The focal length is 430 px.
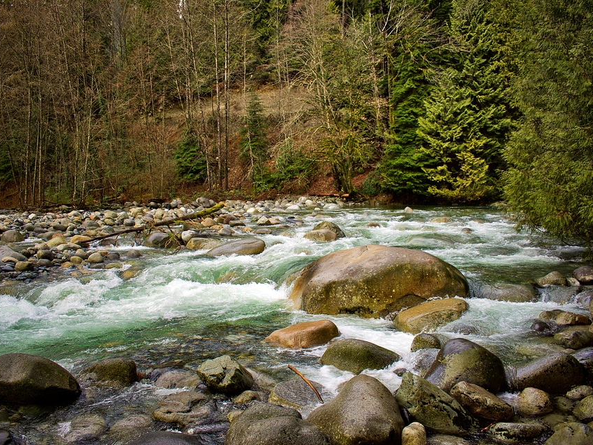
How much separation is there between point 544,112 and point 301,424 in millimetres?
7513

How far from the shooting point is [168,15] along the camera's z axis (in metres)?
23.6

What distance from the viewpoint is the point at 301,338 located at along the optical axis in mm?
5158

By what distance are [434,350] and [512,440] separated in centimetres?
142

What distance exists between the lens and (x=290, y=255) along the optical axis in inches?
371

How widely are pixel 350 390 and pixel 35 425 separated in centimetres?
264

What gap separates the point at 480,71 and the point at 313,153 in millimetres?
7942

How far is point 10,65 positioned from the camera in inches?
705

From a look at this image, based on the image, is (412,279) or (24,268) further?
(24,268)

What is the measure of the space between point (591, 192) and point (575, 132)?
977mm

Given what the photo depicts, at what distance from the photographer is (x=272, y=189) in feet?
77.9

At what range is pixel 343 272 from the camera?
22.0ft

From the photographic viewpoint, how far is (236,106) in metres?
29.5

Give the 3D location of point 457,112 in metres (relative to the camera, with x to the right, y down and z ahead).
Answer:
(6.84, -4.68, 18.28)

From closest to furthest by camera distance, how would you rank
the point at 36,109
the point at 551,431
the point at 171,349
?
the point at 551,431
the point at 171,349
the point at 36,109

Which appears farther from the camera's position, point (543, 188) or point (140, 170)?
point (140, 170)

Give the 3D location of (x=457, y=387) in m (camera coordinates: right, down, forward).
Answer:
(1.41, 1.45, 3.78)

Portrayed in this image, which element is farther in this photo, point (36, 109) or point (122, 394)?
point (36, 109)

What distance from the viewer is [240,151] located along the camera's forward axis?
1054 inches

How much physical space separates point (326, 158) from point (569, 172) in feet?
46.9

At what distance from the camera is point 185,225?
13313 millimetres

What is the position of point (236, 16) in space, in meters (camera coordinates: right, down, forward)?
(-3.39, -11.66, 24.19)

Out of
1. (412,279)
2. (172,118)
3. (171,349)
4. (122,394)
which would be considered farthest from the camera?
(172,118)
